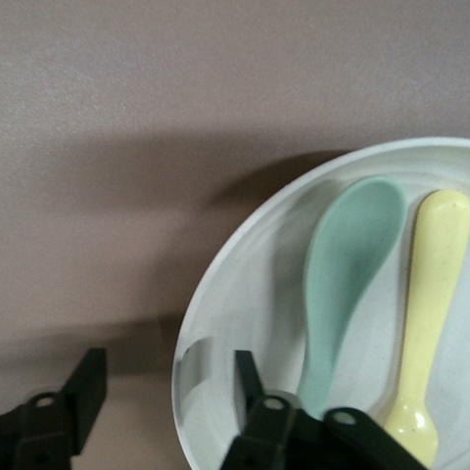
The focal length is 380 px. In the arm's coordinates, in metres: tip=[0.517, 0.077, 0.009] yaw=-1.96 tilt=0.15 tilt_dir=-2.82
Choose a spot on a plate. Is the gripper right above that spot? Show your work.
Plate: pixel (258, 284)
Spot straight below the gripper: (169, 382)
Gap right in the image ≈ 0.043 m
Gap up in the image ≈ 0.038 m
Image right, in the arm's axes = (cos(yaw), sin(yaw)) = (cos(-1.96), sin(-1.96)) = (-0.379, -0.925)
Image up, in the arm's axes = (-sin(yaw), cos(yaw)) = (0.925, -0.379)
Move = gap right × image right + gap up × image up = 0.043 × (-0.379, -0.925) + 0.038 × (0.925, -0.379) = (0.019, -0.054) m
New position = tip + move = (0.517, 0.077) + (0.019, -0.054) = (0.536, 0.023) m
Distance to move = √(0.019² + (-0.054)²) = 0.057 m
Lined up (within 0.02 m)? 0.057 ≥ 0.02, so no
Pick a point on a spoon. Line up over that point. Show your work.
Spoon: pixel (347, 274)
Spot straight below the gripper: (169, 382)
Gap right in the image ≈ 0.078 m
Gap up in the image ≈ 0.045 m
Image right, in the arm's axes = (cos(yaw), sin(yaw)) = (cos(-1.96), sin(-1.96)) = (-0.379, -0.925)
Image up, in the arm's axes = (-sin(yaw), cos(yaw)) = (0.925, -0.379)
Move = gap right × image right + gap up × image up = 0.078 × (-0.379, -0.925) + 0.045 × (0.925, -0.379) = (0.012, -0.089) m
New position = tip + move = (0.517, 0.077) + (0.012, -0.089) = (0.529, -0.012) m
Distance to move = √(0.012² + (-0.089)²) = 0.090 m
Lined up to begin with (within 0.02 m)? 0.090 ≥ 0.02, so no
